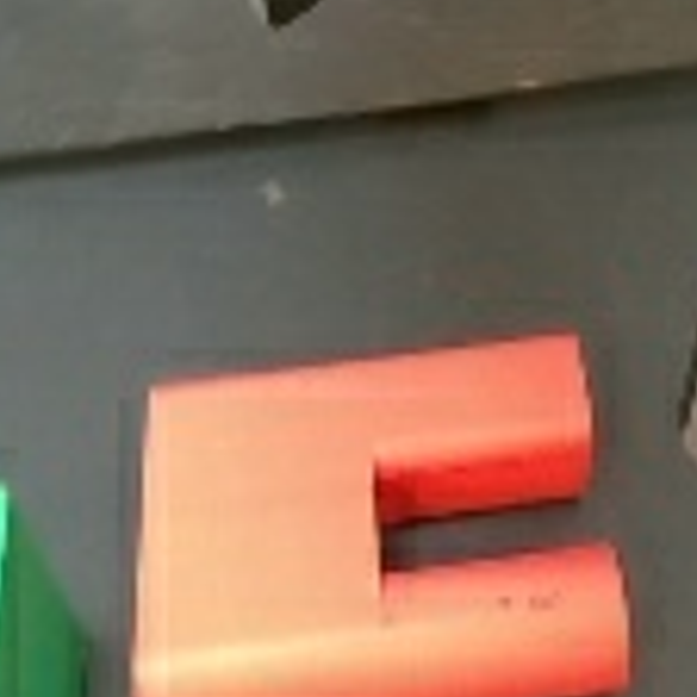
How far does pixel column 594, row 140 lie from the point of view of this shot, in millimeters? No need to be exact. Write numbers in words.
Two hundred eighty-five millimetres
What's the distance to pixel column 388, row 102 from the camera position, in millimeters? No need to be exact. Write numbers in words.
Two hundred eighty-six millimetres
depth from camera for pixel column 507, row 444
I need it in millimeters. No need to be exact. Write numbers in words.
Two hundred sixteen millimetres
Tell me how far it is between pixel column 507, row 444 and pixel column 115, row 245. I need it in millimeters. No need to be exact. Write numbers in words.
One hundred twenty-seven millimetres
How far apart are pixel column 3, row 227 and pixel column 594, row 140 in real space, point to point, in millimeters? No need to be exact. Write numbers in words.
One hundred seventy-three millimetres
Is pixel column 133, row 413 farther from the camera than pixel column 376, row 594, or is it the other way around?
Pixel column 133, row 413
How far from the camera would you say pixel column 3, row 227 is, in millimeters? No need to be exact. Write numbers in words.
Two hundred eighty-nine millimetres
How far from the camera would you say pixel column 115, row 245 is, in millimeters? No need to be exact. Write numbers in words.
Two hundred eighty-three millimetres
